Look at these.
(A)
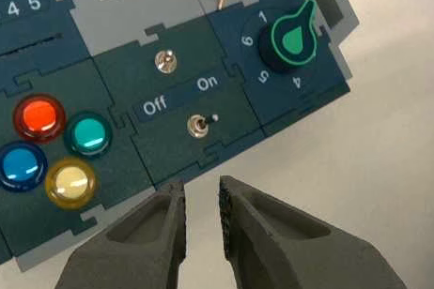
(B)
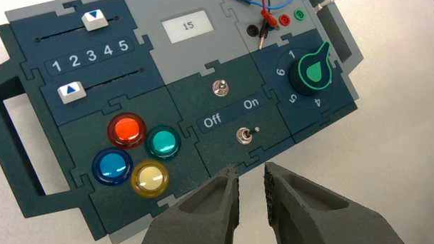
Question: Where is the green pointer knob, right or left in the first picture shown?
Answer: right

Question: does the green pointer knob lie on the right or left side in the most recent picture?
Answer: right

